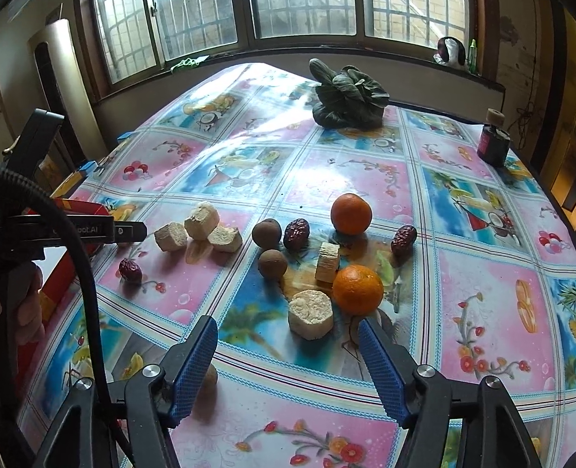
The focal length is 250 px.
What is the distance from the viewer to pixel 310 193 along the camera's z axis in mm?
259

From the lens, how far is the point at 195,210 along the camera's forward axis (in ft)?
0.699

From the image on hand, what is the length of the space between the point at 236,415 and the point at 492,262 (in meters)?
0.245

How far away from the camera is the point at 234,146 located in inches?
14.41

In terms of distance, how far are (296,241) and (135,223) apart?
14.7 centimetres

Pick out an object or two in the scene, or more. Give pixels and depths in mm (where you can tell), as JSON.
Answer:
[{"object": "pale round chunk", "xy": [310, 314], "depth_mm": 145}, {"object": "leafy green vegetable", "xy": [348, 99], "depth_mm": 367}, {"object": "patterned tablecloth", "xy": [484, 334], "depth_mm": 132}, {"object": "small upright pale wedge", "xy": [326, 262], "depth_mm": 167}, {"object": "orange", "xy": [358, 289], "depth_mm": 145}, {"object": "dark jar", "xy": [493, 142]}]

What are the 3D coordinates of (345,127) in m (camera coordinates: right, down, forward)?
(0.098, -0.183, 0.393)

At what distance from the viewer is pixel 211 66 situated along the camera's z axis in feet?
3.742

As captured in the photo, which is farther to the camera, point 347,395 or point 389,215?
point 389,215

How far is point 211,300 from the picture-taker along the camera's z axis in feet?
0.577

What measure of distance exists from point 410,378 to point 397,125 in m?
0.452

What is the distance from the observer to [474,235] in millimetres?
201

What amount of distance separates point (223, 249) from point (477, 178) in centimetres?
34.7

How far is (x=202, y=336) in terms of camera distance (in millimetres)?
93

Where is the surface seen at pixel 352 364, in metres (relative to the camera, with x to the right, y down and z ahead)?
(0.040, 0.079, 0.135)

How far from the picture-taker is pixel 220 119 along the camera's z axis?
40.5 centimetres

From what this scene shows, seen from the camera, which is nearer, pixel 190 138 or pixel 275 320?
pixel 275 320

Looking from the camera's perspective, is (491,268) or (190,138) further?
(190,138)
